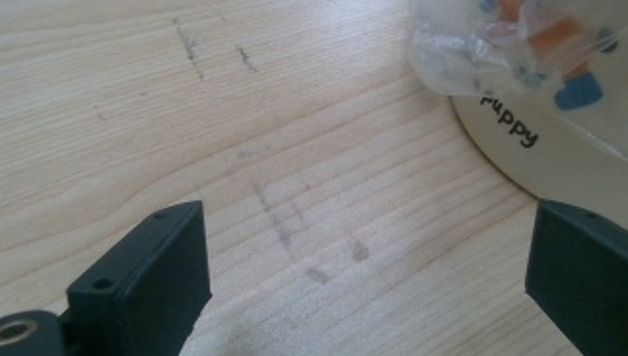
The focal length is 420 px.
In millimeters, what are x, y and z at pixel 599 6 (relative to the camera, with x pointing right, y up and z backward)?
(65, 39, -96)

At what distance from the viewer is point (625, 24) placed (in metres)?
0.095

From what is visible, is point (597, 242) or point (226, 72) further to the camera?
point (226, 72)

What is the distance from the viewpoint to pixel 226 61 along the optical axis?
0.609ft

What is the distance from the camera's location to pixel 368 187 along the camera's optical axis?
15.2 cm

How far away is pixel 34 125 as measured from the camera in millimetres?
164

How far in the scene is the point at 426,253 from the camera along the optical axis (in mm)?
139

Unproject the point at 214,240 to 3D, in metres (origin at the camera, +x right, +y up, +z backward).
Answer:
(-0.033, -0.021, -0.141)

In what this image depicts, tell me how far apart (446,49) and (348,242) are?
0.069 metres

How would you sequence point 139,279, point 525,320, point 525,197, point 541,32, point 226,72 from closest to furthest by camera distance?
point 139,279, point 541,32, point 525,320, point 525,197, point 226,72

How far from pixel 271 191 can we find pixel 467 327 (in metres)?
0.079

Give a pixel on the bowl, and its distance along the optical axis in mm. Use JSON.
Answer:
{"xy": [613, 133], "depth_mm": 111}

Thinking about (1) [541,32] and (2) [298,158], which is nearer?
(1) [541,32]

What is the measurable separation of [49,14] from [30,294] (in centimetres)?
13.6

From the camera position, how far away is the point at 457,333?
0.410 ft

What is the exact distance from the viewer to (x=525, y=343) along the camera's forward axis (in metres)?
0.124

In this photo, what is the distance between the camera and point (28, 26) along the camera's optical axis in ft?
0.638

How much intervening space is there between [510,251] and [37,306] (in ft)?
0.497
